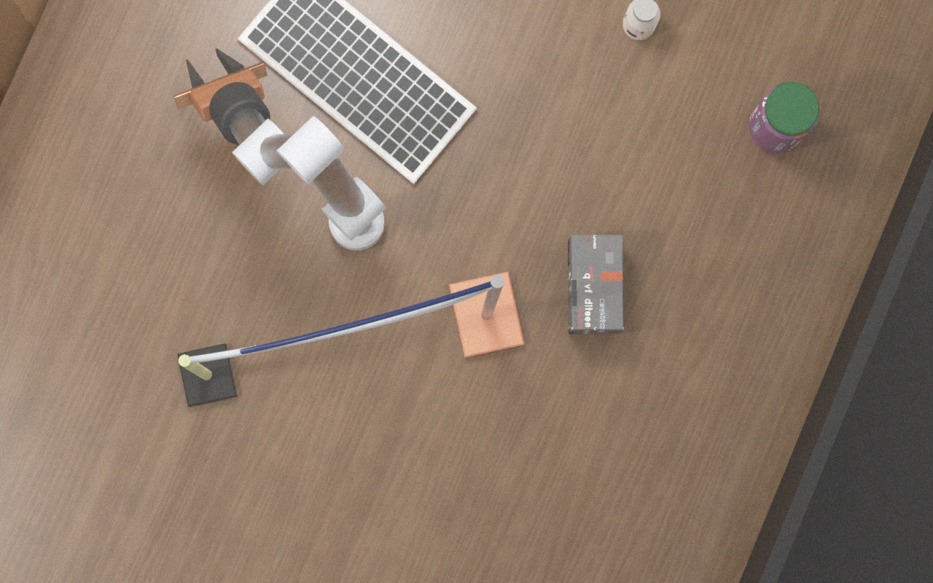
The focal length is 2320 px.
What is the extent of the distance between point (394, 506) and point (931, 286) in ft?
4.14

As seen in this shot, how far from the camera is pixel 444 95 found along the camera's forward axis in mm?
3050

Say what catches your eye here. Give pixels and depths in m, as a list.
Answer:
- bottle (641, 19): 2.988 m
- keyboard (360, 79): 3.053 m

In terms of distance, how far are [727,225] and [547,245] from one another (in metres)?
0.24

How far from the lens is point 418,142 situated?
304.6cm

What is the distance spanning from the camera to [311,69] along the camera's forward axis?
305.3cm

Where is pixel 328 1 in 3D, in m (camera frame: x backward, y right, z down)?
(-3.059, -0.182, -0.381)

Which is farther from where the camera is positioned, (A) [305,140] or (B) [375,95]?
(B) [375,95]

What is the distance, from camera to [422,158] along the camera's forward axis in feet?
9.98

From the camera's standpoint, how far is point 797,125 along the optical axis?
9.613 ft

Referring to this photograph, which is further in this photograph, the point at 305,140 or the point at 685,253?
the point at 685,253

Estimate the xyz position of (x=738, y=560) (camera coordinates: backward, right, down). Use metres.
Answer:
(-3.017, 0.353, 0.349)

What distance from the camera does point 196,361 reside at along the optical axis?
2.74 m

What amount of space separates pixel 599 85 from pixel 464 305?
344mm

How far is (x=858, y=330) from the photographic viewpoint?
2.91m

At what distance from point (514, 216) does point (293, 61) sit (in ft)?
1.16

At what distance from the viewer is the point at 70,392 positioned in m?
3.02
